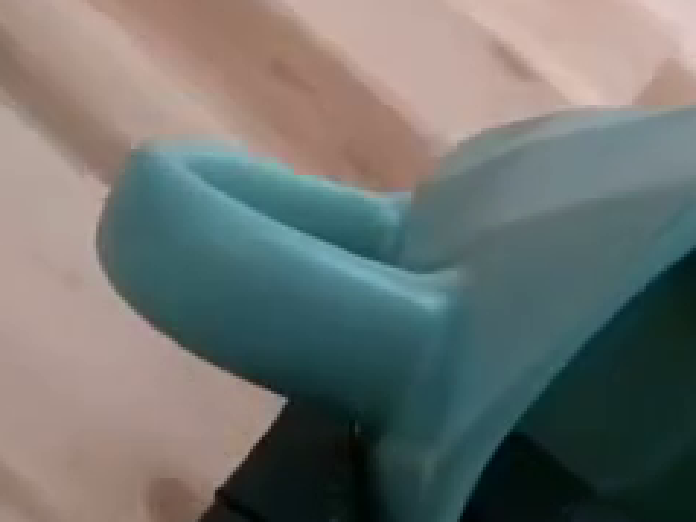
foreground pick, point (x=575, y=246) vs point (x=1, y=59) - Point (x=575, y=246).
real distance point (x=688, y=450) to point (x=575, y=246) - 0.071 m.
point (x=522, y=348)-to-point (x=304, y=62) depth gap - 0.252 m.
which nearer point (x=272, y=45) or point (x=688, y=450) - Point (x=688, y=450).
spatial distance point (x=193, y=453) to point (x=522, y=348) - 0.243 m.
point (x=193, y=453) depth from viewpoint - 0.307 m.
